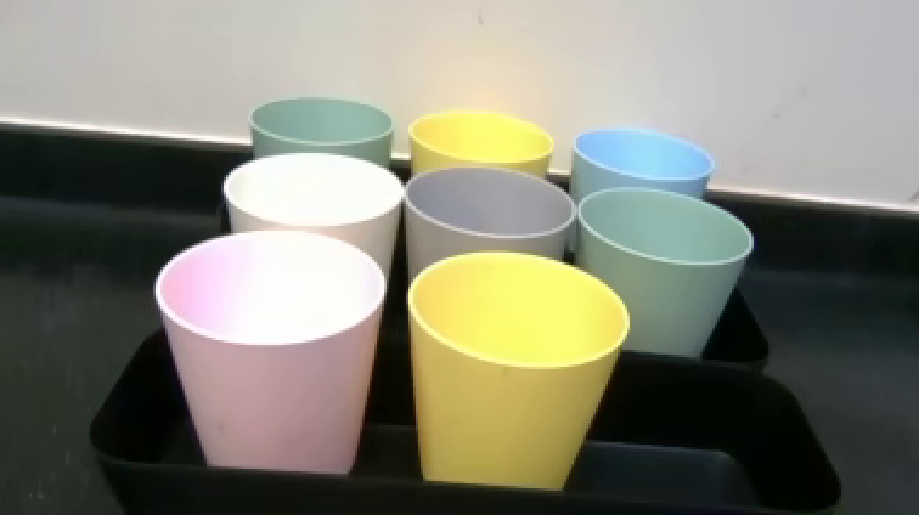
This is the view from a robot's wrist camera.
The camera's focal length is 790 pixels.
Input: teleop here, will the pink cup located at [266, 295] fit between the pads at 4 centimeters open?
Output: no
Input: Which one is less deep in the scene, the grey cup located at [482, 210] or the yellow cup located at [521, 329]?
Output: the yellow cup
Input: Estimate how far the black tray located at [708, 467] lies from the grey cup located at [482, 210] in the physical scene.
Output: about 15.7 centimeters
